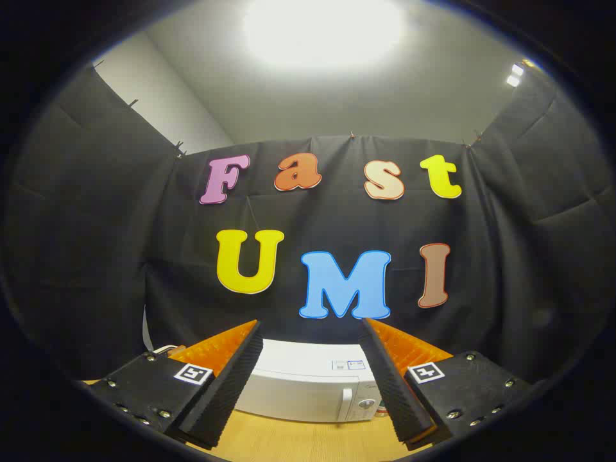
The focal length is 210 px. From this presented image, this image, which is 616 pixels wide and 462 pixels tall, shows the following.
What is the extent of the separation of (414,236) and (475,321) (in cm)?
52.7

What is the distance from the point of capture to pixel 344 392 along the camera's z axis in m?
0.337

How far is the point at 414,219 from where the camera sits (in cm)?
78.1

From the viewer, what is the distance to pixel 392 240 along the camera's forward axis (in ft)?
2.511

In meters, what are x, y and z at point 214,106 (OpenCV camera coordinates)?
(-1.094, -1.675, 1.863)

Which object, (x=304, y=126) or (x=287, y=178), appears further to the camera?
(x=304, y=126)

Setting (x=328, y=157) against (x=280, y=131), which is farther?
(x=280, y=131)

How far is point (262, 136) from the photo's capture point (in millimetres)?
2382

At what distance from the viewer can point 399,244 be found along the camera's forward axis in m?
0.756

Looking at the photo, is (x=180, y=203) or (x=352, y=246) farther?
(x=180, y=203)

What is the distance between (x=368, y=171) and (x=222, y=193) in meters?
0.720

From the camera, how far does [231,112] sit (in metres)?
1.985

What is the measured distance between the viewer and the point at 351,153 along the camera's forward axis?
96.7 cm

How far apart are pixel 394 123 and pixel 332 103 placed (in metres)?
0.732

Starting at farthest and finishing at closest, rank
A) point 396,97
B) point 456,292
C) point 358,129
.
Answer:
point 358,129 > point 396,97 > point 456,292

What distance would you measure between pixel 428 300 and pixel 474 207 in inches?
21.05

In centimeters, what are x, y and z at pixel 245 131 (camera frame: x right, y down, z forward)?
(-79.2, -145.0, 229.8)

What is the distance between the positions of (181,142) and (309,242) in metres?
1.263

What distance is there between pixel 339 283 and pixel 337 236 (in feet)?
0.676

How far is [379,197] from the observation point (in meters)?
0.843

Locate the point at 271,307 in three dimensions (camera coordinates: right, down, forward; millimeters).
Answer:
(-143, 339, 763)

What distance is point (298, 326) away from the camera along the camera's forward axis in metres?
0.723

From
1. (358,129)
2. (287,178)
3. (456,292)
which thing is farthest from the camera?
(358,129)
